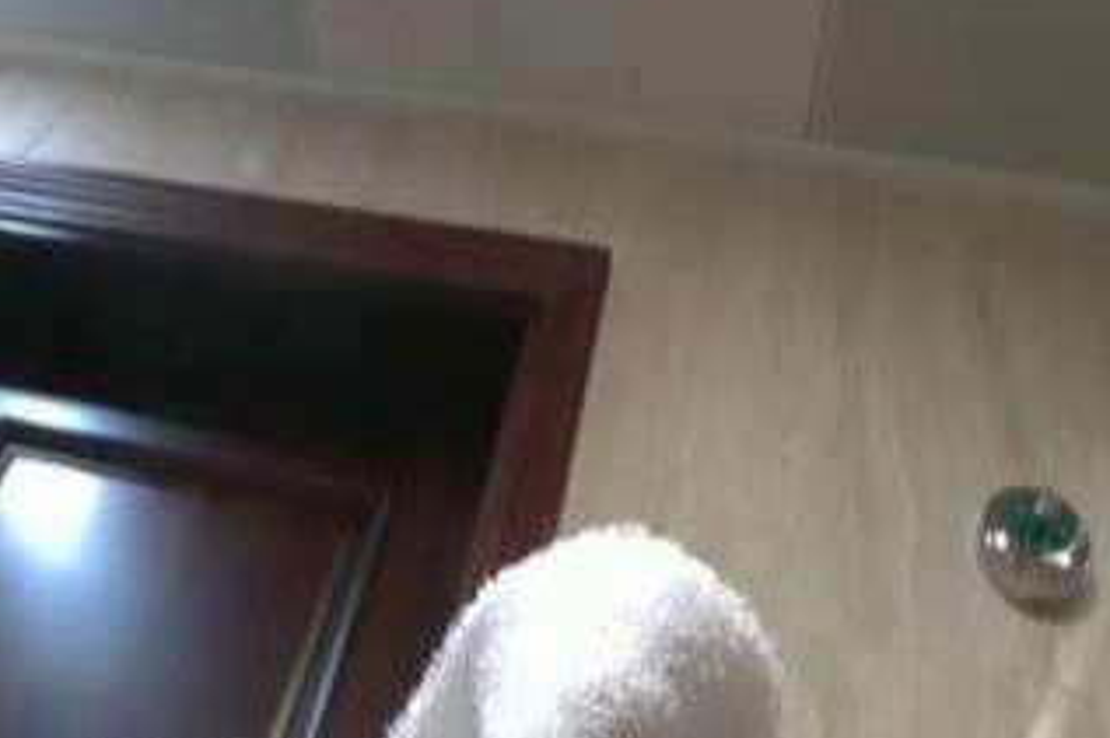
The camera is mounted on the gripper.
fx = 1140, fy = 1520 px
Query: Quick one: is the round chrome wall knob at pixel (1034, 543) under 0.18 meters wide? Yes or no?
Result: yes
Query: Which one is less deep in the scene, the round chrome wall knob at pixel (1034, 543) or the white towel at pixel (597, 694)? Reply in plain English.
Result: In the comparison between the round chrome wall knob at pixel (1034, 543) and the white towel at pixel (597, 694), the closer to the camera is the white towel.
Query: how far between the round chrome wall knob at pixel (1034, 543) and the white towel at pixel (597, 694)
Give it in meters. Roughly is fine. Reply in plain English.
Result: The distance from the round chrome wall knob at pixel (1034, 543) to the white towel at pixel (597, 694) is 0.88 meters.
